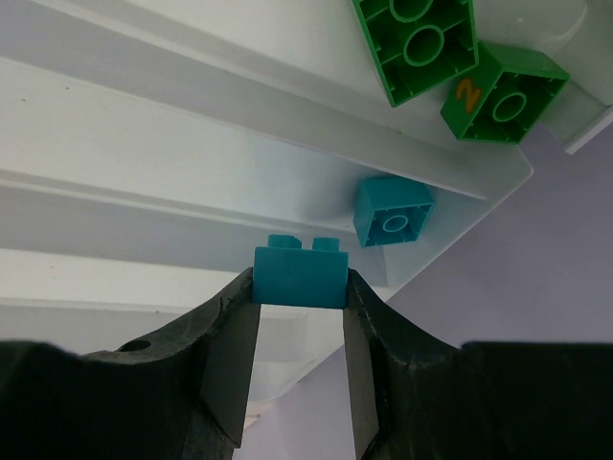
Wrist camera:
Would the lime green lego @ column 494, row 104 have to shift to the right or to the left to be centred horizontally in the shot? left
On screen, relative to the lime green lego @ column 494, row 104, is the teal-blue lego @ column 292, row 275 up or down? down
At a 35 millimetres opening, is the teal-blue lego @ column 292, row 275 too wide for the gripper fingers? Reply YES or NO. NO
In image coordinates, is the teal-blue lego @ column 292, row 275 located right or left of the lime green lego @ column 494, row 104? left
